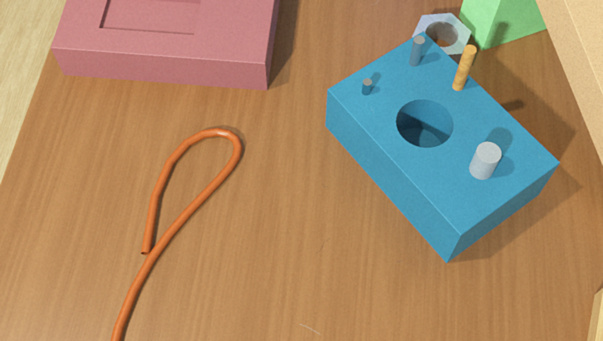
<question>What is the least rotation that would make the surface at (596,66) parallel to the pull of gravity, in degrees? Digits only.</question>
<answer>67</answer>
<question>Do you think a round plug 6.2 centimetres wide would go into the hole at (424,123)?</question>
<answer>No</answer>
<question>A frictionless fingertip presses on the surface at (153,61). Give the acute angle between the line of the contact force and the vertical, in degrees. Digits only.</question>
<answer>90</answer>
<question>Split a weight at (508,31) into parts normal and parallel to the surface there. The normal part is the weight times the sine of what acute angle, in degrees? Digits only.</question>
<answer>0</answer>
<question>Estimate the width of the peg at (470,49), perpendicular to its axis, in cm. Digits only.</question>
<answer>0.8</answer>
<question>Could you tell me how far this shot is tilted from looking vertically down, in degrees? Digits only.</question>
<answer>29</answer>
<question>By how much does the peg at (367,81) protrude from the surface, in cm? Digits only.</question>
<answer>1.1</answer>
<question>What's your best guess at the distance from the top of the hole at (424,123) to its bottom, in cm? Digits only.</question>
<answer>3.5</answer>
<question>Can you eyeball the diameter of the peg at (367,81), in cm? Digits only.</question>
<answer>0.6</answer>
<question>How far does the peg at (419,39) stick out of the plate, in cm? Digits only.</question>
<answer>2.4</answer>
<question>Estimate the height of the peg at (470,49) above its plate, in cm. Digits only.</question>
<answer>3.8</answer>
